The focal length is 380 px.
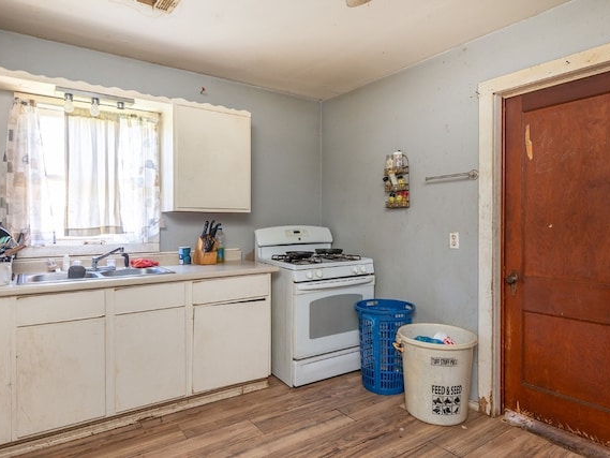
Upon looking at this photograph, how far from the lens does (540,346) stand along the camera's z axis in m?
2.28

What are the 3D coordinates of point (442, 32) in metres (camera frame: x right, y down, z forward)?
(0.86, -1.23, 2.42)

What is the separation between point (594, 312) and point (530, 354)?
445 millimetres

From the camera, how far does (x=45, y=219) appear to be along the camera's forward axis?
2.50 metres

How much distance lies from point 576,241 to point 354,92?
2.11m

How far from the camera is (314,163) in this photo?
3761 mm

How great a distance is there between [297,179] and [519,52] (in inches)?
78.7

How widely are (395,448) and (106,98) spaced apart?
2771 millimetres

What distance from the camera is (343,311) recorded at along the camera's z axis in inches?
118

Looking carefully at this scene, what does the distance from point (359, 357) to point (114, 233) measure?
6.94 feet

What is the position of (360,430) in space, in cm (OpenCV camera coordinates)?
(32, 117, 223)

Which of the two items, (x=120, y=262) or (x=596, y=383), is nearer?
(x=596, y=383)

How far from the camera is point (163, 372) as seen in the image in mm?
2337

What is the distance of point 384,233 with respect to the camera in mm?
3148

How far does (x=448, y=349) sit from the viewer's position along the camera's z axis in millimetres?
2251

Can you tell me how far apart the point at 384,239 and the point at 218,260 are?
1367 millimetres

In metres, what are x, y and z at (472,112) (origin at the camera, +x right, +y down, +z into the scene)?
(1.08, -0.76, 2.50)

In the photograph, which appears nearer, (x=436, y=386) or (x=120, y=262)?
(x=436, y=386)

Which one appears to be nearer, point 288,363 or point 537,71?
point 537,71

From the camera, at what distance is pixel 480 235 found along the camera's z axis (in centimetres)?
245

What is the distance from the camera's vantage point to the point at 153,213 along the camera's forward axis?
2.92 meters
